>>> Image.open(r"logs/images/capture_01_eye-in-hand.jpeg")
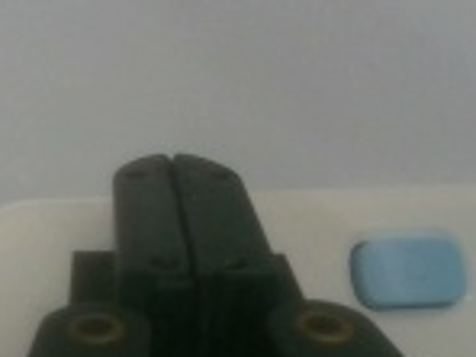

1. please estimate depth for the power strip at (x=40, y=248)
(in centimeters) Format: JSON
{"estimate_cm": 11.4}
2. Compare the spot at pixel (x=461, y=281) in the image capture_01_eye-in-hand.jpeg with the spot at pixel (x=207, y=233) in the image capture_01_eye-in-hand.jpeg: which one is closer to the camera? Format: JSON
{"estimate": "spot at pixel (x=207, y=233) in the image capture_01_eye-in-hand.jpeg"}
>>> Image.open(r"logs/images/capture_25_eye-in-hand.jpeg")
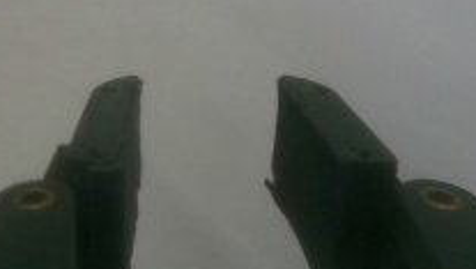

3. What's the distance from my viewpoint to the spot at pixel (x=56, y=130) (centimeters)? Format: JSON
{"estimate_cm": 16.4}
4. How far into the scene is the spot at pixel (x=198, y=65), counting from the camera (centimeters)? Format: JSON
{"estimate_cm": 18.0}
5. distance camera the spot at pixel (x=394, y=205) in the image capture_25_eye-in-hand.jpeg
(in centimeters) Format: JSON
{"estimate_cm": 7.4}
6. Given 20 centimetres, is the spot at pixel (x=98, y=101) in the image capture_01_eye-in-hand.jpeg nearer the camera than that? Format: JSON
{"estimate": true}
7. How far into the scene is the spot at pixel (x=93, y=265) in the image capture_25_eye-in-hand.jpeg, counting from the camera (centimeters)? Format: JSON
{"estimate_cm": 7.4}
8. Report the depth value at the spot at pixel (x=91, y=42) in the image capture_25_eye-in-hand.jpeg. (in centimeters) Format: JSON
{"estimate_cm": 18.2}
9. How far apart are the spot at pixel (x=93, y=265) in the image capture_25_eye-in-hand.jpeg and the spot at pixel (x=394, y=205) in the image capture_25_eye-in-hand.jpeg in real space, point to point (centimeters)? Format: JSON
{"estimate_cm": 4.4}
